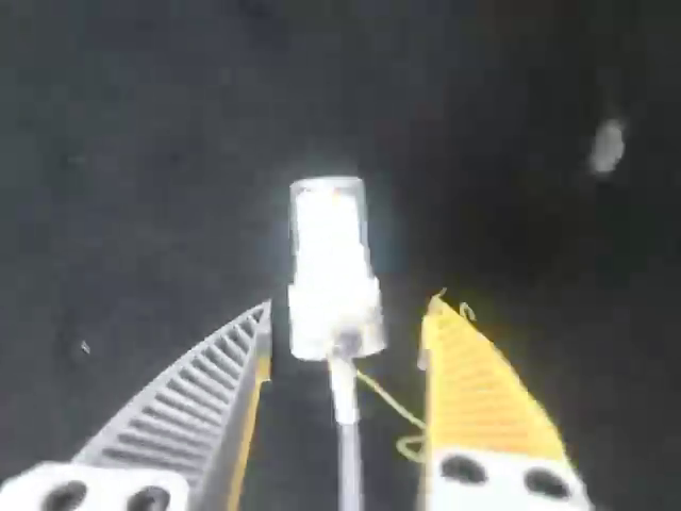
Please tell me the depth of the point at (160, 109) as seen from the camera. I need it in metres. A rough figure will do.
=> 0.12 m
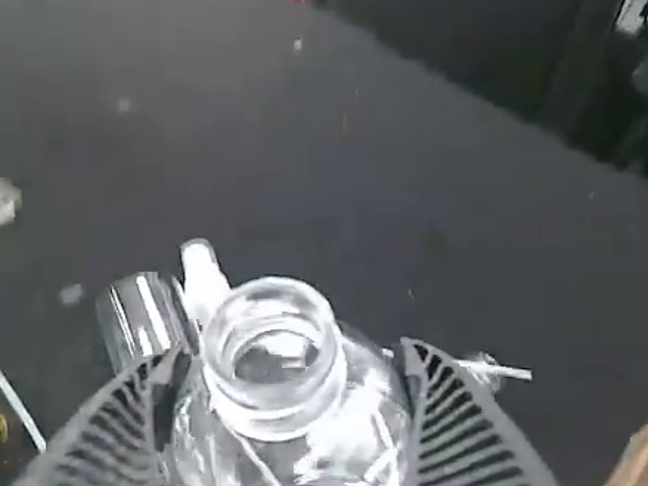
Please tell me the depth of the point at (185, 325) as seen from the camera. I need it in metres. A rough figure will do.
=> 0.31 m
